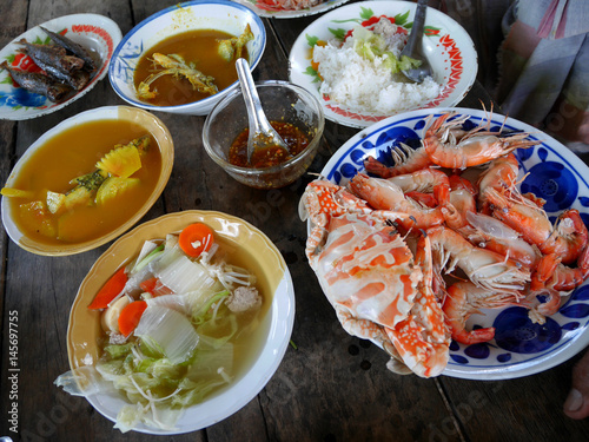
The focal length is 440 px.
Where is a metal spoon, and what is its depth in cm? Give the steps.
Pixel: (256, 114)
Edges: (239, 59), (265, 146)
Span in pixels = sqrt((265 - 239)^2 + (146 - 59)^2) = 91 px
Actual span ≈ 8.8 cm
Depth = focal length * actual span / span in pixels = 440 * 8.8 / 91 = 42.5 cm
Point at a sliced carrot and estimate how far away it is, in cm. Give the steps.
Pixel: (110, 290)
Edges: (93, 309), (124, 268)
Span in pixels = sqrt((124 - 93)^2 + (309 - 268)^2) = 51 px
Actual span ≈ 4.5 cm
Depth = focal length * actual span / span in pixels = 440 * 4.5 / 51 = 38.8 cm
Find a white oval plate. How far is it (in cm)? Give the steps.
Pixel: (272, 318)
Edges: (67, 344), (293, 288)
Span in pixels = sqrt((293 - 67)^2 + (344 - 288)^2) = 233 px
Actual span ≈ 19.4 cm
Depth = focal length * actual span / span in pixels = 440 * 19.4 / 233 = 36.6 cm
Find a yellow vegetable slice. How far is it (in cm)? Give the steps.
Pixel: (121, 162)
Edges: (97, 166), (140, 158)
Span in pixels = sqrt((140 - 97)^2 + (166 - 158)^2) = 44 px
Actual span ≈ 4.5 cm
Depth = focal length * actual span / span in pixels = 440 * 4.5 / 44 = 45.0 cm
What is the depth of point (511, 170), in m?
0.364
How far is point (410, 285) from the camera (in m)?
0.321
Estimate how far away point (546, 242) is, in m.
0.347
